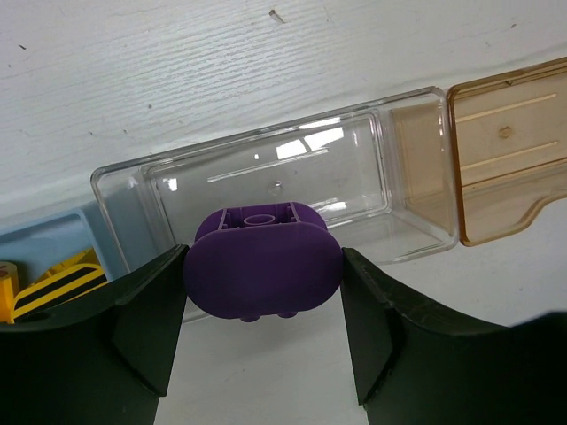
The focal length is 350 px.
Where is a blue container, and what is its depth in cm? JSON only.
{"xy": [44, 243], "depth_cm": 20.8}
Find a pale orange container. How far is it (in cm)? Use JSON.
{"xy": [509, 142], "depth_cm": 23.5}
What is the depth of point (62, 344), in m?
0.06
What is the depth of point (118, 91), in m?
0.20
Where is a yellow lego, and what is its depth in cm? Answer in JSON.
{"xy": [49, 288], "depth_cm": 18.2}
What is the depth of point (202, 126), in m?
0.21
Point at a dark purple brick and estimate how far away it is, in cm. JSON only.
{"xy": [266, 261], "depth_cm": 13.0}
